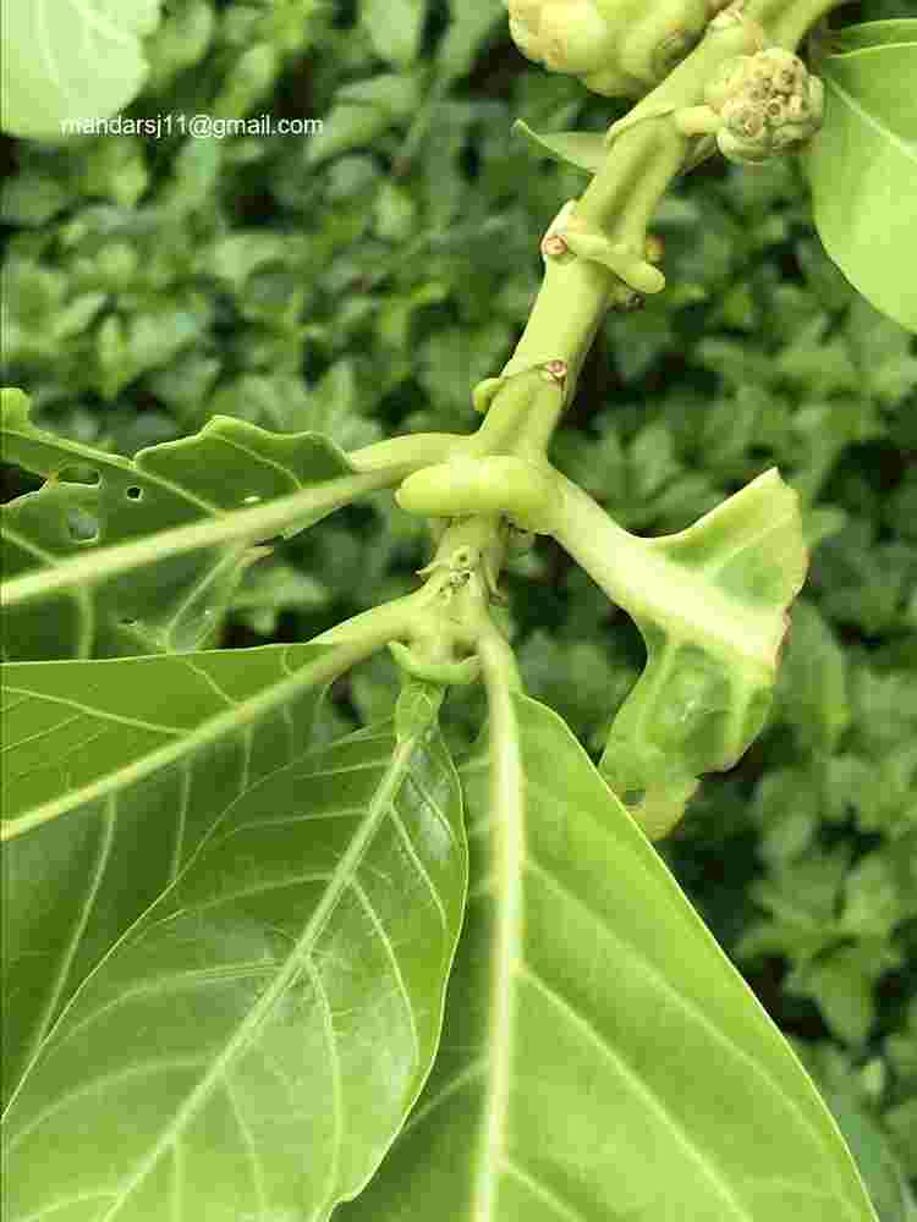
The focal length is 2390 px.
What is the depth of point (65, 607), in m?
0.374
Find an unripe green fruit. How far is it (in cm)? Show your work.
Position in the image: (764, 104)
Edges: (717, 138), (808, 73)
Size in pixels = sqrt((808 - 717)**2 + (138 - 73)**2) = 112 px
Real size ~ 1.8 cm
Depth = focal length * real size / size in pixels = 2390 * 1.8 / 112 = 38.4 cm
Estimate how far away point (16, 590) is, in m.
0.369
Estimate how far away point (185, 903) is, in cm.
36.7
